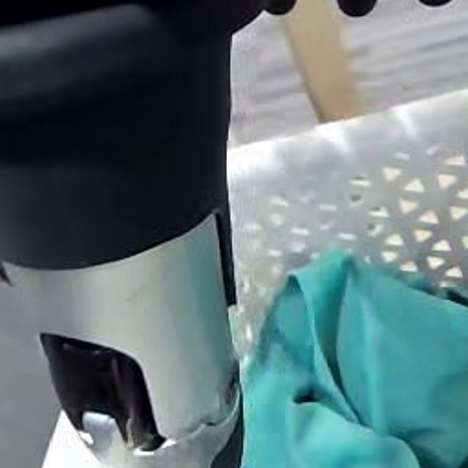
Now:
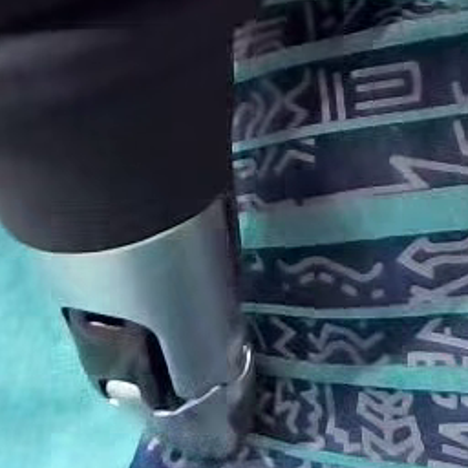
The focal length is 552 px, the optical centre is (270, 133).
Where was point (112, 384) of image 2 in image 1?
on the gripper
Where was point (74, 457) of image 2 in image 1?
out of view
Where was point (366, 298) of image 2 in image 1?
out of view
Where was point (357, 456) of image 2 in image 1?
out of view
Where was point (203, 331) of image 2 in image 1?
on the gripper
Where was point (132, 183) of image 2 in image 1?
on the gripper
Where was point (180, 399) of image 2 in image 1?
on the gripper
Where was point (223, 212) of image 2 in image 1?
on the gripper
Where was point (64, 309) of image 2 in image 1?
on the gripper
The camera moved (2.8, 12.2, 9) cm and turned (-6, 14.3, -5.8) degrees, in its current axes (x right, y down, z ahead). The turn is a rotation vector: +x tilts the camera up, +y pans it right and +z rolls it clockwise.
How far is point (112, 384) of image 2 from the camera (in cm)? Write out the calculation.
In image 1: it moves with the camera, so can't triangulate
Estimated depth ≈ 8.1 cm
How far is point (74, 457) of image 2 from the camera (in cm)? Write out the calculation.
In image 1: out of view, so can't triangulate
Estimated depth ≈ 10.6 cm
